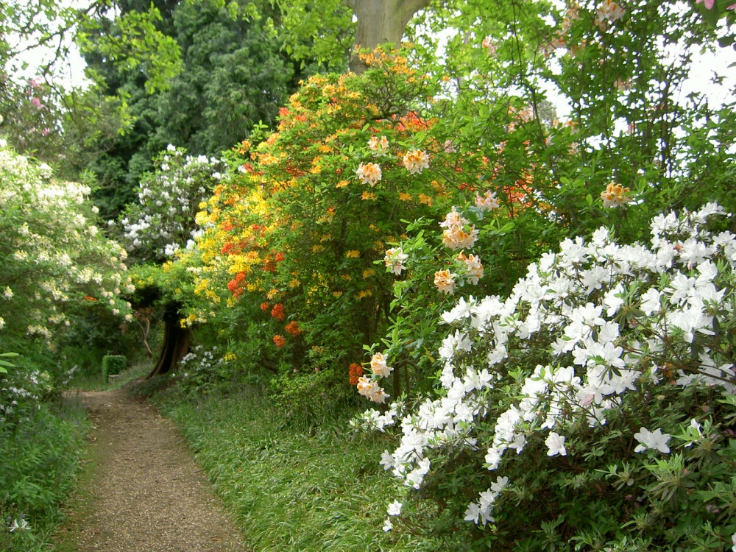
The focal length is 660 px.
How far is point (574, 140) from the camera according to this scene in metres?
3.83

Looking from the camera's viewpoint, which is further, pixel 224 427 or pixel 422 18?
pixel 422 18

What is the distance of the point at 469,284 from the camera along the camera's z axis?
13.0ft

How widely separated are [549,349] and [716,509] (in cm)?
84

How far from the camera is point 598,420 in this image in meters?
2.12

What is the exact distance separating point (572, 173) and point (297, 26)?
8.70 meters

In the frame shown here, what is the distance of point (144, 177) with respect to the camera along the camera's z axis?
1470 cm

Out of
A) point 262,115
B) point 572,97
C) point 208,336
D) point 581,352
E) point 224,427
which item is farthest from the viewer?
point 262,115

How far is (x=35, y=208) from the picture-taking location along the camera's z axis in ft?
22.9

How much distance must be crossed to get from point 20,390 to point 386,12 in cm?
643

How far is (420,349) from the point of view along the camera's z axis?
354 centimetres

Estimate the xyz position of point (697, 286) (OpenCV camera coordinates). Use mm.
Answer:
(1059, 34, 2131)

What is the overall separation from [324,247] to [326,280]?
0.40 meters

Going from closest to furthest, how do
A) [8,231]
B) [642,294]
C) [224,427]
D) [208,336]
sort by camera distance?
1. [642,294]
2. [8,231]
3. [224,427]
4. [208,336]

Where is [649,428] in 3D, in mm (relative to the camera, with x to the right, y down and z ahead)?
(911, 494, 2145)

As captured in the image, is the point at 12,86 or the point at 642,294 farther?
the point at 12,86

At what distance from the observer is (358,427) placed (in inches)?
132

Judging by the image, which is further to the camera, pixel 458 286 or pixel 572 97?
pixel 572 97

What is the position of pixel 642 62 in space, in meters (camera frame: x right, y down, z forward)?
(1.57, -1.22, 3.79)

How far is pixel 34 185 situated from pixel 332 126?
3.59 m

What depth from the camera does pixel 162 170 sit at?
1513cm

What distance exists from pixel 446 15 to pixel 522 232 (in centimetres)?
915

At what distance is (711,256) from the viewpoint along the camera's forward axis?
2.58 meters
